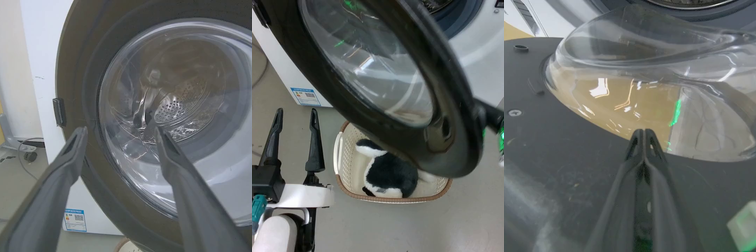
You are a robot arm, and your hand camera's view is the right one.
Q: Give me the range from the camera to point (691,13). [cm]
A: 36.8 cm
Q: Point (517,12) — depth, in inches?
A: 15.0 in
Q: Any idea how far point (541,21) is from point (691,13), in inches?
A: 13.1 in
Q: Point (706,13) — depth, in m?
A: 0.346 m
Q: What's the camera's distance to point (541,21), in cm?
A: 38.4 cm
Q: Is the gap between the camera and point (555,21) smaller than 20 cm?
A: No
